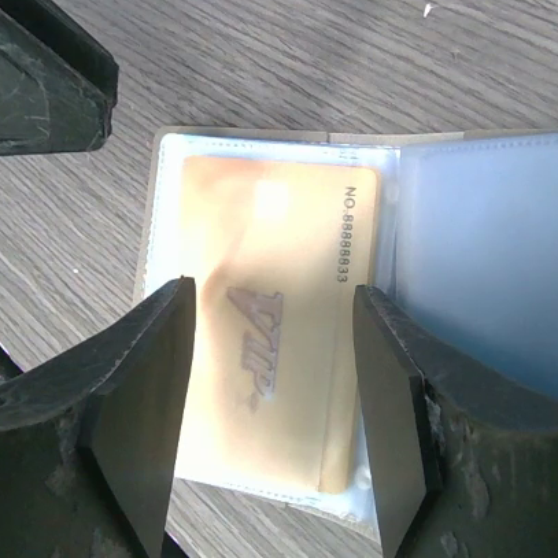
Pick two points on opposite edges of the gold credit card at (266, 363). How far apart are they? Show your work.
Real size ≈ 8.4 cm
Edge pixels: (259, 485), (280, 162)
Apparent size = √((280 - 259)² + (485 - 162)²) = 324 px
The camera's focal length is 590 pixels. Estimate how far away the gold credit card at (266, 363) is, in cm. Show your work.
Depth = focal length · real size / apparent size = 590 · 8.4 / 324 = 15.3 cm
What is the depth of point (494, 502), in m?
0.056
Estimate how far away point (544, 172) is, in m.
0.111
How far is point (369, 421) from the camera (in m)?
0.119
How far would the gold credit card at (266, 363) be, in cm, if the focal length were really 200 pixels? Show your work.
Depth = focal length · real size / apparent size = 200 · 8.4 / 324 = 5.2 cm
